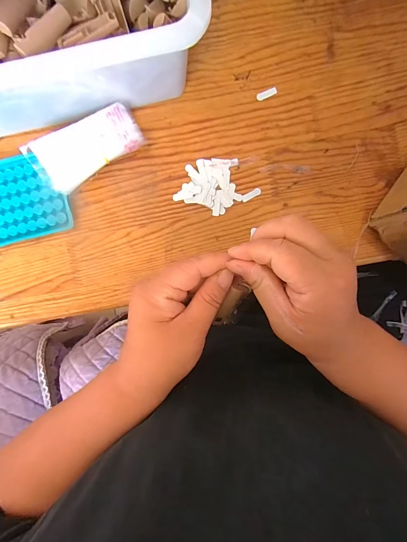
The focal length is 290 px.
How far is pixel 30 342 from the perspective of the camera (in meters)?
0.546

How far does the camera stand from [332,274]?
0.592 ft

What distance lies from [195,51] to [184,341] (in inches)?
12.29

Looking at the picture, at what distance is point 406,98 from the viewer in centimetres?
30.9

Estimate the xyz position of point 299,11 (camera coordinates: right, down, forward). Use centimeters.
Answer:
(10.3, -28.2, 31.1)

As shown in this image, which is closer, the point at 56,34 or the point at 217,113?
the point at 56,34

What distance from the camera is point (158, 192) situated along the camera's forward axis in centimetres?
32.5

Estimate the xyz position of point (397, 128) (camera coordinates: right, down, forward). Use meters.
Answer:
(0.209, -0.154, 0.311)

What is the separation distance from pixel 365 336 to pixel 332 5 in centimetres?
34.8

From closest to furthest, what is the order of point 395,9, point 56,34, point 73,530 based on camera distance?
point 73,530
point 56,34
point 395,9

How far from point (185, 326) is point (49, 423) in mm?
152

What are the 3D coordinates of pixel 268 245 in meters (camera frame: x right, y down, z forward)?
(0.044, -0.017, 0.194)

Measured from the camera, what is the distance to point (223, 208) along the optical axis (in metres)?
0.321

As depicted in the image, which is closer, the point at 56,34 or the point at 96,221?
the point at 56,34

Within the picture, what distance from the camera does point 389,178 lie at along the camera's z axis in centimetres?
31.3

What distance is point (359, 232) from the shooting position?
1.028ft

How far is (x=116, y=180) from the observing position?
325 millimetres

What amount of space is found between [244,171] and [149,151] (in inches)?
4.31

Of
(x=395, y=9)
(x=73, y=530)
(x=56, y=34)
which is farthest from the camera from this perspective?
(x=395, y=9)

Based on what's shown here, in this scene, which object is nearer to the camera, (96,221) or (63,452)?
(63,452)

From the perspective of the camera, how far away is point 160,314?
0.204m

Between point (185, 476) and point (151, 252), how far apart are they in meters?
0.216

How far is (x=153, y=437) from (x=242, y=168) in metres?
0.270
